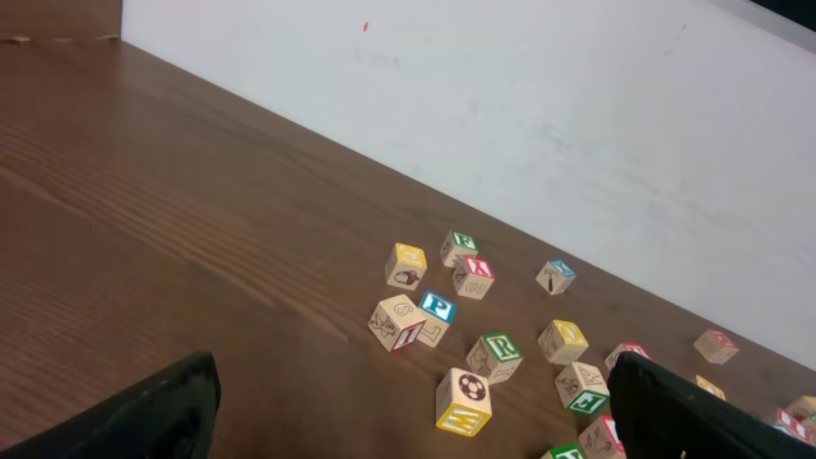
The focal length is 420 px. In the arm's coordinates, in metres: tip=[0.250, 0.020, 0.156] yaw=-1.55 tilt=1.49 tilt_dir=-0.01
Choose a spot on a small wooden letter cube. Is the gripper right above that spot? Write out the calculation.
Small wooden letter cube: at (494, 357)
Where the gripper would land: below the picture
Error right in the picture ≈ 0.132 m
Error up in the picture ≈ 0.166 m
Picture right, in the arm's axes = (cos(yaw), sin(yaw)) = (cos(-1.55), sin(-1.55)) = (0.021, -1.000)
Picture up, in the arm's axes = (-sin(yaw), cos(yaw)) = (1.000, 0.021)
Move = error right × picture right + error up × picture up = 0.132 × (0.021, -1.000) + 0.166 × (1.000, 0.021) = (0.169, -0.129) m
Target = tip + move = (0.250, 0.020) + (0.169, -0.129) = (0.419, -0.109) m
Distance to move = √(0.169² + (-0.129)²) = 0.213 m
Lined up (within 0.02 m)? 0.213 ≥ 0.02, so no
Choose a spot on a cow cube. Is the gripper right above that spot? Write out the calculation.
Cow cube: at (562, 342)
Where the gripper would land: below the picture
Error right in the picture ≈ 0.216 m
Error up in the picture ≈ 0.215 m
Picture right, in the arm's axes = (cos(yaw), sin(yaw)) = (cos(-1.55), sin(-1.55)) = (0.021, -1.000)
Picture up, in the arm's axes = (-sin(yaw), cos(yaw)) = (1.000, 0.021)
Move = error right × picture right + error up × picture up = 0.216 × (0.021, -1.000) + 0.215 × (1.000, 0.021) = (0.220, -0.211) m
Target = tip + move = (0.250, 0.020) + (0.220, -0.211) = (0.470, -0.191) m
Distance to move = √(0.220² + (-0.211)²) = 0.305 m
Lined up (within 0.02 m)? 0.305 ≥ 0.02, so no
